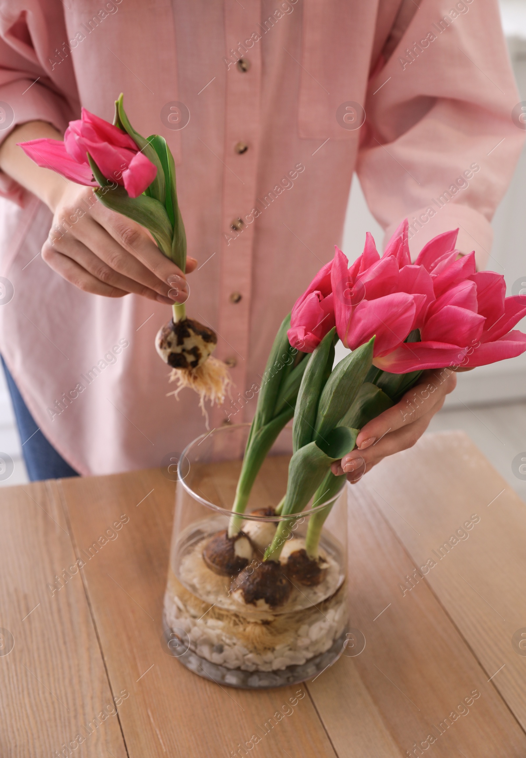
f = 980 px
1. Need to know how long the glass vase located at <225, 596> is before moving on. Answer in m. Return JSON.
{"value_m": 0.217}
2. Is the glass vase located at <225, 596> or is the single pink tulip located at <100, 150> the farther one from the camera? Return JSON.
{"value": "glass vase"}
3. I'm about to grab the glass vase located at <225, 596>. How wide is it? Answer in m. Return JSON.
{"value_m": 0.151}
